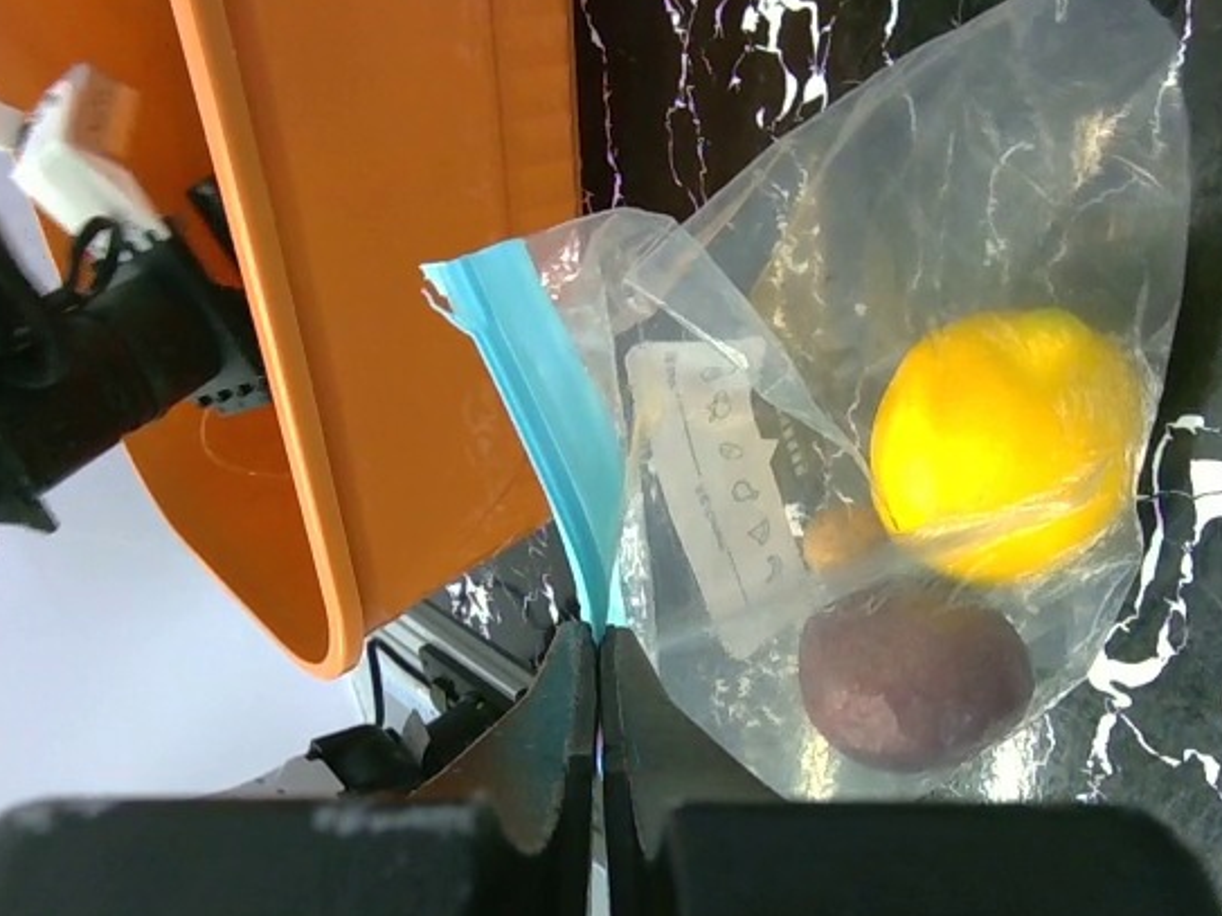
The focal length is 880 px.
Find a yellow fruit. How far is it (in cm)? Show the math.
Location: (1007, 444)
Edge pixels: (869, 446), (1137, 446)
Size in pixels = 1137 − 869 = 268 px
Physical size ≈ 6.7 cm
Distance = focal length × physical size ÷ size in pixels = 880 × 6.7 ÷ 268 = 22.0 cm
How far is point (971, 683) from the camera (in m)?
0.234
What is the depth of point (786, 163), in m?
0.284
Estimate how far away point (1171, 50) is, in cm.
21.4
